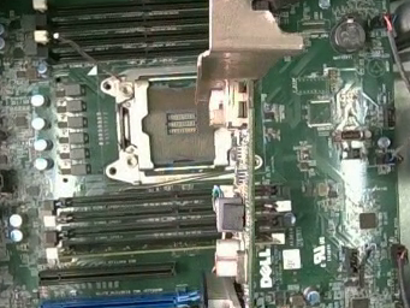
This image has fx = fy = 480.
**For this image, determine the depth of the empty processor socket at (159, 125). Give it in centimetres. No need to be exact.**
31 centimetres

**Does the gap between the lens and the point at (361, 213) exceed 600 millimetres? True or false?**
false

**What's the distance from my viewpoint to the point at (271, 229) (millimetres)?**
310 millimetres

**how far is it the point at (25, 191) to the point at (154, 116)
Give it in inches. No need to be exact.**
4 inches

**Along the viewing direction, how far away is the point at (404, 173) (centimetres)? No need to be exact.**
33 centimetres

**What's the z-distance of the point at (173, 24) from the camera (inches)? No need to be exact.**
12 inches

